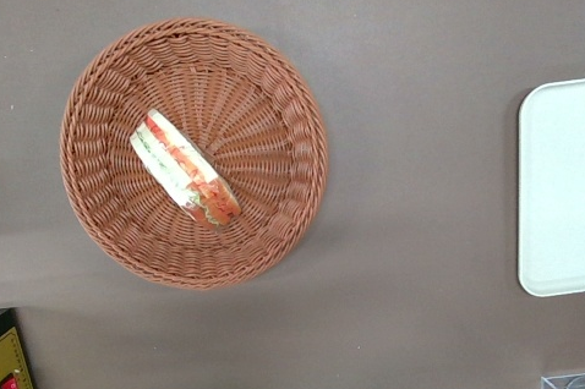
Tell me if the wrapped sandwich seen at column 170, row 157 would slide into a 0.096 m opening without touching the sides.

Yes

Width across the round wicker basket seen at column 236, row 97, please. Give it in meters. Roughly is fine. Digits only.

0.29

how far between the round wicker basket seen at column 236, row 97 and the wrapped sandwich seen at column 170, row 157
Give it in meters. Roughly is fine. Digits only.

0.12

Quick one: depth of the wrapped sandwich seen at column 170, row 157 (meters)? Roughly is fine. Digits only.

0.49

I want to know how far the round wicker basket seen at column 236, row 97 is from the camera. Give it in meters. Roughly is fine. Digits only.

0.55

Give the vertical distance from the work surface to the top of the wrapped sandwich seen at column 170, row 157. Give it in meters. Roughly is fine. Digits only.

0.13

